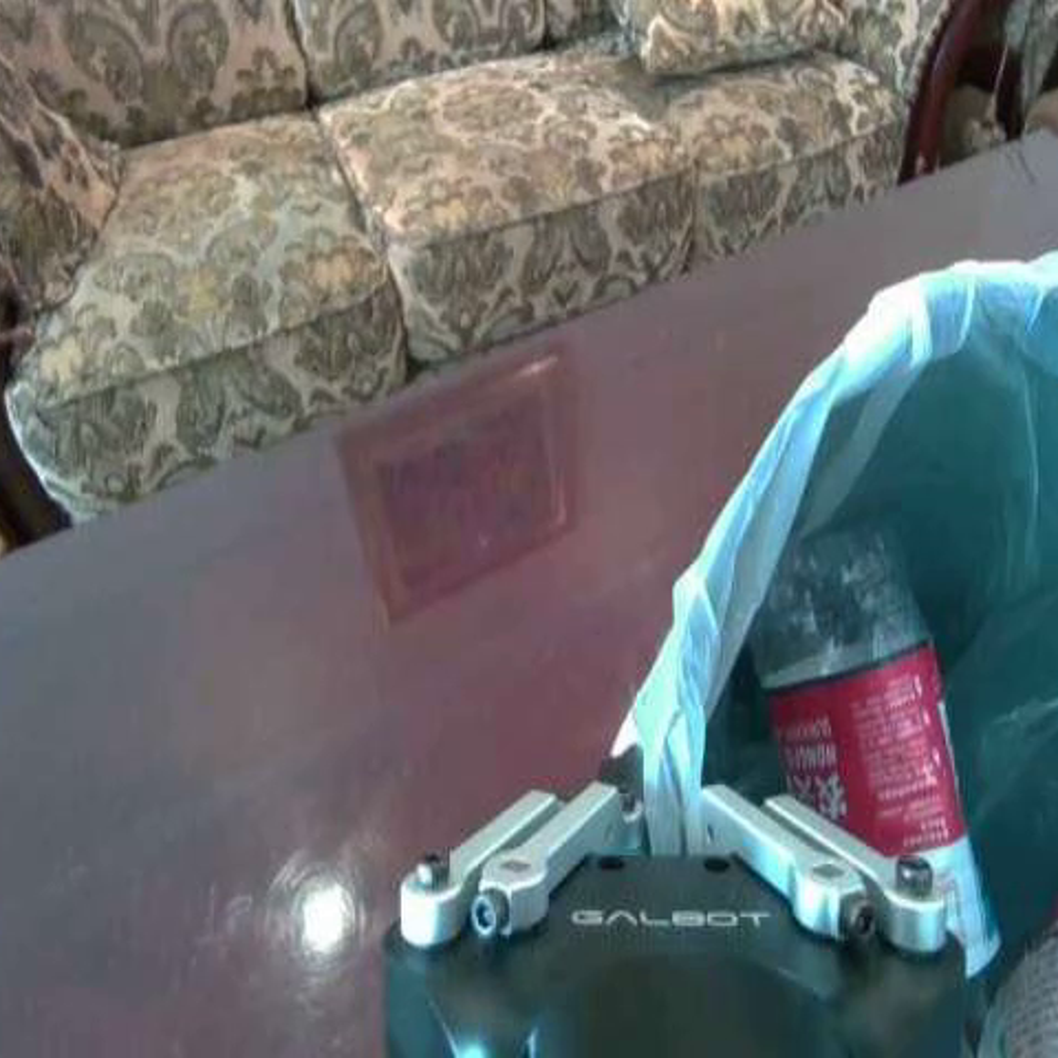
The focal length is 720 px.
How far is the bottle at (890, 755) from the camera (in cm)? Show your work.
Physical span ≈ 5.6 cm
Edges: (787, 780), (948, 742)
Apparent span = √((948 - 787)² + (780 - 742)²) = 165 px
Distance from the camera = focal length · physical span / apparent span = 720 · 5.6 / 165 = 24.4 cm
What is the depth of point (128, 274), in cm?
102.9
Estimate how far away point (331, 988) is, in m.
0.424
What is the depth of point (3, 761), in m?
0.527
